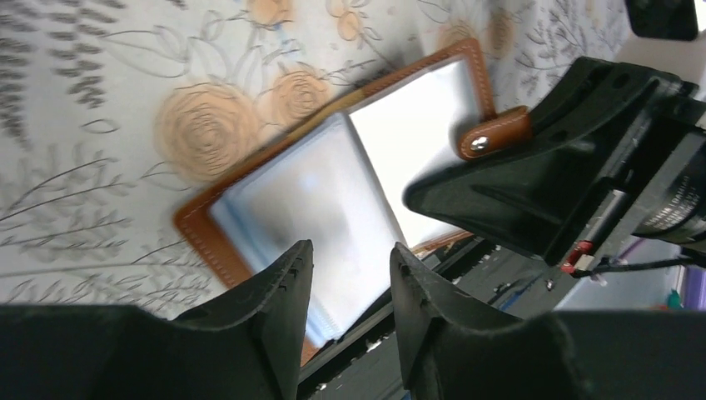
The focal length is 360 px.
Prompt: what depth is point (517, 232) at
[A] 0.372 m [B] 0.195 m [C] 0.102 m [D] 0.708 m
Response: [B] 0.195 m

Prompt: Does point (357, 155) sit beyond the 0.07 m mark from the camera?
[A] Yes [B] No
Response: [A] Yes

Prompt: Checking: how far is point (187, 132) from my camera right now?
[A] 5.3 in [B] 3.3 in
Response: [A] 5.3 in

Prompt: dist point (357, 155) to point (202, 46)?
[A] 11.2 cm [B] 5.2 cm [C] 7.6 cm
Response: [C] 7.6 cm

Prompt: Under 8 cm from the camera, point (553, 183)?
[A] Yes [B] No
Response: [B] No

